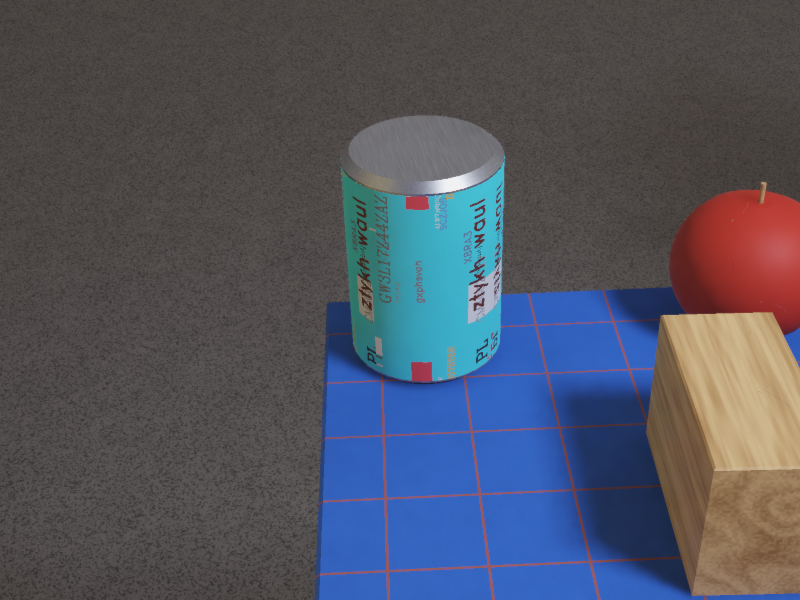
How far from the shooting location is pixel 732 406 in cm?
40.5

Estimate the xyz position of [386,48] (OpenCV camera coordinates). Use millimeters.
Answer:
(-41, -756, 3288)

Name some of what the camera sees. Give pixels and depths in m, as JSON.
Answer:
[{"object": "can", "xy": [424, 246], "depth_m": 0.477}]

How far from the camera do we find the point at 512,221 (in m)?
2.42

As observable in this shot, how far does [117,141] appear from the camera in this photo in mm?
2820

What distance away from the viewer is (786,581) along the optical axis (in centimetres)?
41.0

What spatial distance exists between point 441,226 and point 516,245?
188.0 cm

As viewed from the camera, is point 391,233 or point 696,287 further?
point 696,287

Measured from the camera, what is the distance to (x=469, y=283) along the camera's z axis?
49.5cm

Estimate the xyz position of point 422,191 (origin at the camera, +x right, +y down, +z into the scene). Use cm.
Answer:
(1.0, -4.6, 46.3)

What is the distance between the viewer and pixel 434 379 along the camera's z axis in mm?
520

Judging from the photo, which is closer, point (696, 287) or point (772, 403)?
point (772, 403)

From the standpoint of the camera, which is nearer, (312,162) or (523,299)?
(523,299)

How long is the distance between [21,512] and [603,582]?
4.872 feet

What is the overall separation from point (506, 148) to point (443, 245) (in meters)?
2.28

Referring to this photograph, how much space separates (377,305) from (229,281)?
178.6cm

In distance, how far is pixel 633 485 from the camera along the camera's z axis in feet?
1.53

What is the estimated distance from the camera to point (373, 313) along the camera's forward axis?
50.9 cm
